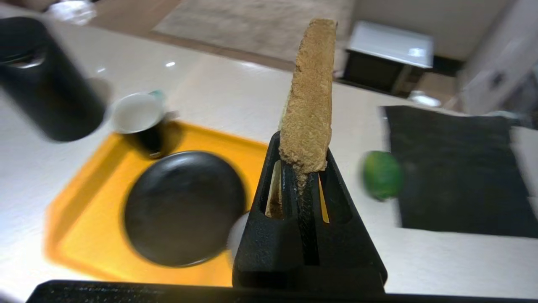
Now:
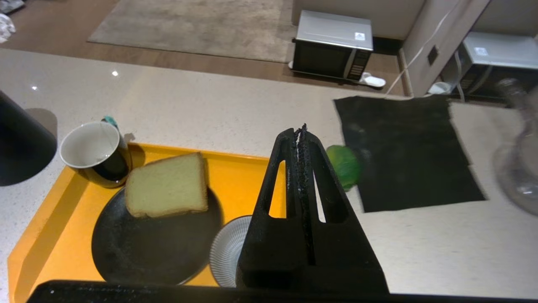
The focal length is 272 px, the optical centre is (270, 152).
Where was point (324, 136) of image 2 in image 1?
[364, 141]
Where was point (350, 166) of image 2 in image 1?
[391, 175]
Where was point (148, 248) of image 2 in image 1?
[172, 222]
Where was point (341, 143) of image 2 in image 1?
[386, 150]
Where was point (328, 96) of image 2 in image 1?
[375, 102]
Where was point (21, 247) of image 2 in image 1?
[62, 198]
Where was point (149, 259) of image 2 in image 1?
[171, 232]
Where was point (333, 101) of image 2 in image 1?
[381, 107]
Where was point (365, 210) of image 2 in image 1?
[402, 225]
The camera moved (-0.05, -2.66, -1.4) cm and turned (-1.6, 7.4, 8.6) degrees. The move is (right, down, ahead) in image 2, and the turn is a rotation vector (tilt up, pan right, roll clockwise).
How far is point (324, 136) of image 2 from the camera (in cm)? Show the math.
Same point in image 1: (364, 141)
Lens distortion: small
Without the rotation = (364, 141) rotated by (1.6, -7.4, -8.6) degrees = (323, 123)
Shift in y = 123 - 136 = -13 px
Pixels from centre = 123 - 152 = -29 px
Depth = (focal length * move down - pixels from centre * move ahead) / shift = (272 * (-2.66) - (-29) * (-1.4)) / (-13) = (-723.52 - 40.6) / (-13) = -764.12 / (-13) = 58.8 cm
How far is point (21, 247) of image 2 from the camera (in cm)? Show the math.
Same point in image 1: (62, 198)
Lens distortion: small
Without the rotation = (62, 198) rotated by (1.6, -7.4, -8.6) degrees = (12, 232)
Shift in y = 232 - 247 = -15 px
Pixels from centre = 232 - 152 = 80 px
Depth = (focal length * move down - pixels from centre * move ahead) / shift = (272 * (-2.66) - 80 * (-1.4)) / (-15) = (-723.52 - (-112)) / (-15) = -611.52 / (-15) = 40.8 cm
